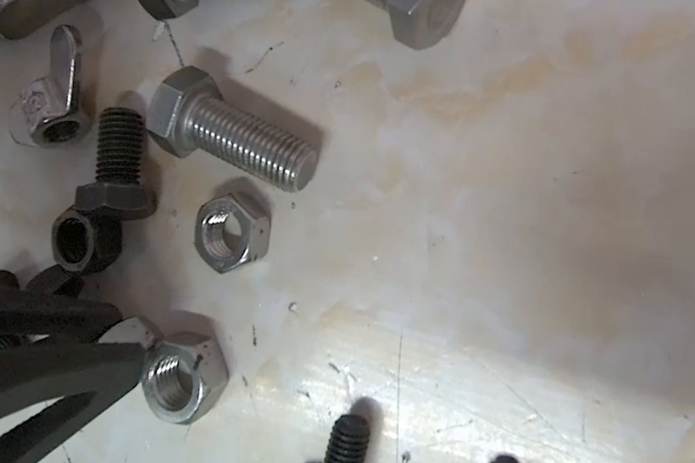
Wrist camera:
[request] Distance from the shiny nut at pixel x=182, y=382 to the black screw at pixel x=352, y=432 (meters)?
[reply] Roughly 0.064 m in a straight line.
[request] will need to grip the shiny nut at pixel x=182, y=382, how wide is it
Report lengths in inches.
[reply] Something like 1.0 in.
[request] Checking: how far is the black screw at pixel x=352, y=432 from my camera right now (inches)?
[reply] Depth: 6.6 in.
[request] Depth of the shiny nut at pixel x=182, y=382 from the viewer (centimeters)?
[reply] The camera is 19.1 cm from the shiny nut at pixel x=182, y=382.
